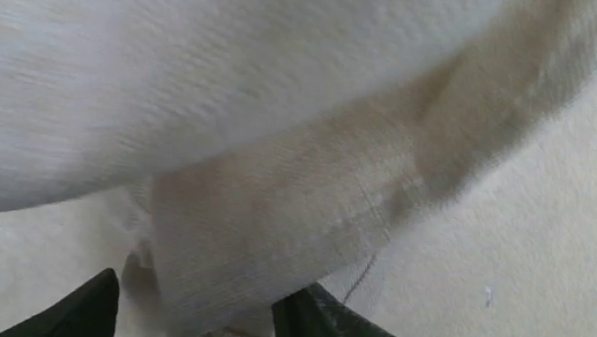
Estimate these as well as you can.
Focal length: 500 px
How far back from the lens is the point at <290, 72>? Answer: 5.4 inches
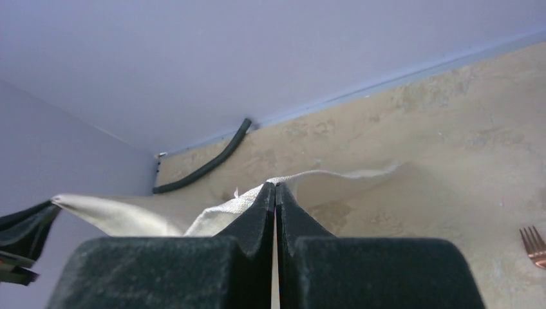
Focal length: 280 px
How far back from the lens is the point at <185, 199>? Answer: 32.3 inches
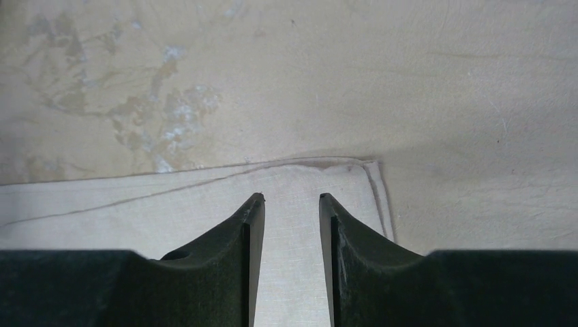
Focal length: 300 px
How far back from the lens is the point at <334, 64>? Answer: 8.1 inches
